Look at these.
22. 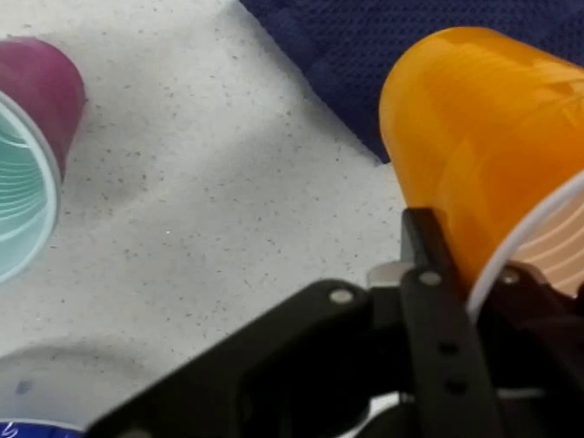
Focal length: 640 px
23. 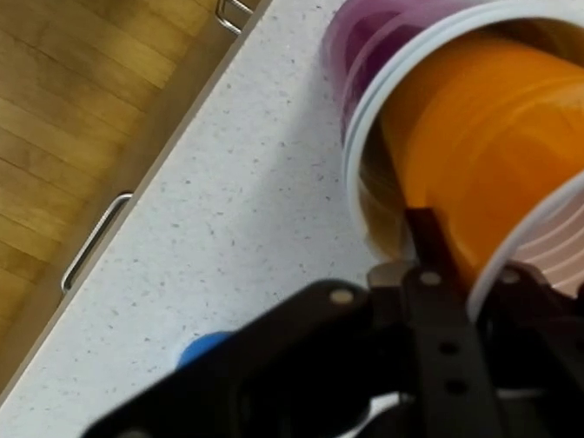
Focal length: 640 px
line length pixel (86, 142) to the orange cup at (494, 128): 121.4 cm.
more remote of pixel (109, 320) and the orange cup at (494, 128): Pixel (109, 320).
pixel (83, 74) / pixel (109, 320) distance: 93.0 cm.
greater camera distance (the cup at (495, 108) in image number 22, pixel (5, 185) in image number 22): Pixel (5, 185) in image number 22.
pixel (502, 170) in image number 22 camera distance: 13.1 cm.
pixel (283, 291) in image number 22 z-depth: 42.1 cm.
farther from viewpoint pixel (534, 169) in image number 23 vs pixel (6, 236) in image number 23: Pixel (6, 236) in image number 23.
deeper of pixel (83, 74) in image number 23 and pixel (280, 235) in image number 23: Pixel (83, 74) in image number 23.
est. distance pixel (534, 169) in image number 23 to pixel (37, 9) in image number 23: 118.4 cm.
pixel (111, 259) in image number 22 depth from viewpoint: 40.3 cm.
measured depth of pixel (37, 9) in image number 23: 113.4 cm.
